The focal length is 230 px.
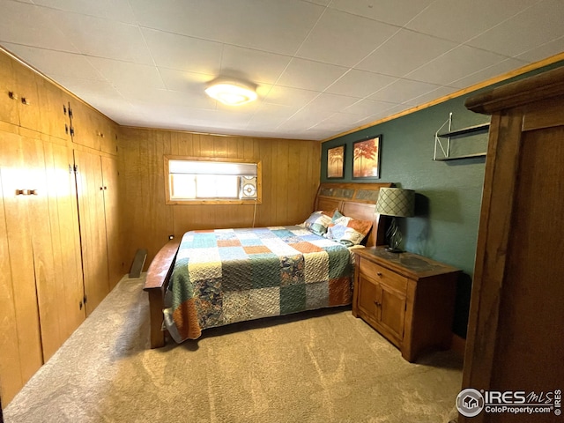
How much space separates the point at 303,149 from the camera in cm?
443

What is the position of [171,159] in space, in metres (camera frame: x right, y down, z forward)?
(-1.80, -0.84, 3.80)

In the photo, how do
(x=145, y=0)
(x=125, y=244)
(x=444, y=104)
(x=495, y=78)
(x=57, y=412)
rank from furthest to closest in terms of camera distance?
(x=125, y=244)
(x=444, y=104)
(x=495, y=78)
(x=57, y=412)
(x=145, y=0)

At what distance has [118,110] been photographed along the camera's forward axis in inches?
110

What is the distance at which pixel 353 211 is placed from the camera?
3320 mm

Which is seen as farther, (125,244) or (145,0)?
(125,244)

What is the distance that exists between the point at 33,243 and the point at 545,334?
2.70 meters

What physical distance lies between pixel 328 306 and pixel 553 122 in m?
2.45

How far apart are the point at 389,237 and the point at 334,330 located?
130 cm

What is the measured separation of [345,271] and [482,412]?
6.72 ft

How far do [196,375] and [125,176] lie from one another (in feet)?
10.2

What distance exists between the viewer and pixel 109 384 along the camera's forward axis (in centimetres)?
165

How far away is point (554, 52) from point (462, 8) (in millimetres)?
913

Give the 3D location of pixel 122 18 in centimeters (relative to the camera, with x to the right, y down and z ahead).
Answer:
(-83, -100, 121)

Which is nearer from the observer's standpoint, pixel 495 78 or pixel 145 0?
pixel 145 0

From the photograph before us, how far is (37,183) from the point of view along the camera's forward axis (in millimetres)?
1765

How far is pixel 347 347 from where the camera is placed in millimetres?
2076

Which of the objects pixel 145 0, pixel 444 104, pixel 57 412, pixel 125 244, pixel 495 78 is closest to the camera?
pixel 145 0

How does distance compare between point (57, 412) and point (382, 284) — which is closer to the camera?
point (57, 412)

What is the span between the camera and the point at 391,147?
2855 millimetres

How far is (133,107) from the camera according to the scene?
8.79 feet

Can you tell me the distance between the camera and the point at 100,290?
280 cm

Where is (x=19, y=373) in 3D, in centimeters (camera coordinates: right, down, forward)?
(-177, 109, 158)
